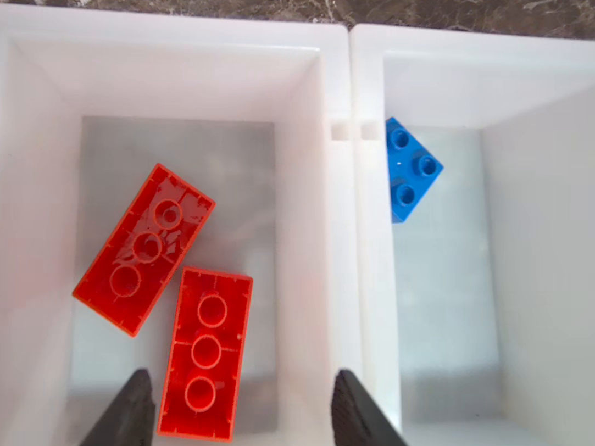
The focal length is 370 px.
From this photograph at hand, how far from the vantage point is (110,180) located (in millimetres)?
173

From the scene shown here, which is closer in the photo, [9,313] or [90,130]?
[9,313]

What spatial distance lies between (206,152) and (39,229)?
0.277ft

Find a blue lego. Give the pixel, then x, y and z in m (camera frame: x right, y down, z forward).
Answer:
(409,170), at (0.047, -0.022, 0.169)

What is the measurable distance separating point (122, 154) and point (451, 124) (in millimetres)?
176

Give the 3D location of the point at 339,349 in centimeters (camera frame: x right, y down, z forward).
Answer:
(1.2, 3.5, 12.0)

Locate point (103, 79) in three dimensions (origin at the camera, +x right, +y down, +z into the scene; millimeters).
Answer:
(-76, -52, 131)

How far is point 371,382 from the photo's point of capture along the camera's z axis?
0.401 ft

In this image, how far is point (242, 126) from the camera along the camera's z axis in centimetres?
19.0

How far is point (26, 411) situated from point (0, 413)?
20 millimetres

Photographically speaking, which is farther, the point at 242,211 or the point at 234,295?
the point at 242,211

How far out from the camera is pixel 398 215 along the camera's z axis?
0.549 ft

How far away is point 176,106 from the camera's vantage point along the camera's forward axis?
0.163 m

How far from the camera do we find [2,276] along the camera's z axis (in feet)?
0.339

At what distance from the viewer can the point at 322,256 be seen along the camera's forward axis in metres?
0.124

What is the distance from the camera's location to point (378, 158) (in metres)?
0.125

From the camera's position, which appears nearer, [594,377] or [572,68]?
[572,68]

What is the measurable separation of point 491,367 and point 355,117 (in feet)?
0.534
